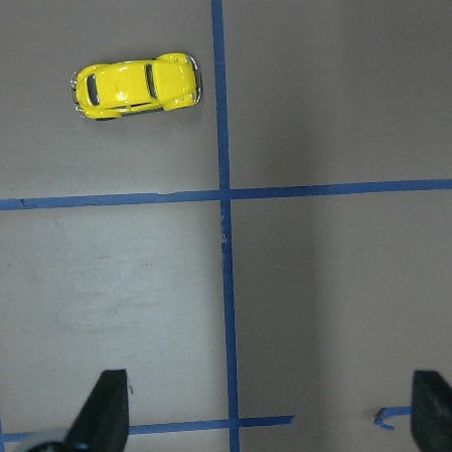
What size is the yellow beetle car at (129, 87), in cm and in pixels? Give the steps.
Actual span ≈ 11.3 cm
Opposite edges: (72, 96), (200, 77)
Span in pixels = √((200 - 72)² + (96 - 77)²) = 129 px
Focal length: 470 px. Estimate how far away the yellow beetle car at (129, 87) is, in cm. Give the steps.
Distance from the camera = focal length · actual span / span in pixels = 470 · 11.3 / 129 = 41.2 cm
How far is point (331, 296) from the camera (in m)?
0.47
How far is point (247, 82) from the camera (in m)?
0.43
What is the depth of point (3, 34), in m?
0.42
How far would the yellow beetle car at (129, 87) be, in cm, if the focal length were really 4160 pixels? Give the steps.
Distance from the camera = focal length · actual span / span in pixels = 4160 · 11.3 / 129 = 364.4 cm
